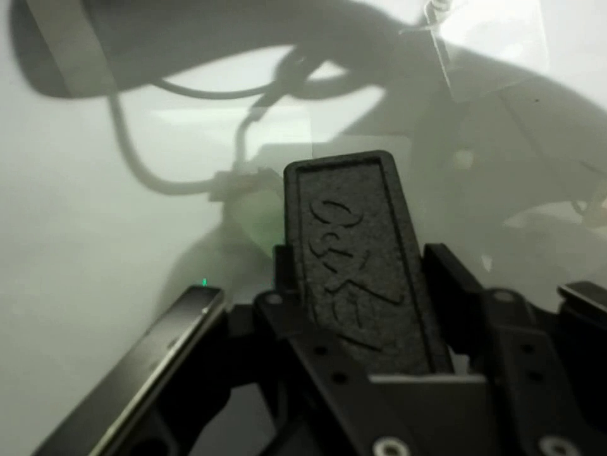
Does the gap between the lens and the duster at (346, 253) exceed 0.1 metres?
Yes

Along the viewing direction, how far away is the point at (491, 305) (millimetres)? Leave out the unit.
124

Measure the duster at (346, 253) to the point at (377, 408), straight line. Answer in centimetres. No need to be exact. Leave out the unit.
10

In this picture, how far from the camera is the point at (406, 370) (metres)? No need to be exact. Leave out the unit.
0.14

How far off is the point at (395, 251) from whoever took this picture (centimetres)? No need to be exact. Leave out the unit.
17

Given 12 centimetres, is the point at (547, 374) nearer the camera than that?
Yes

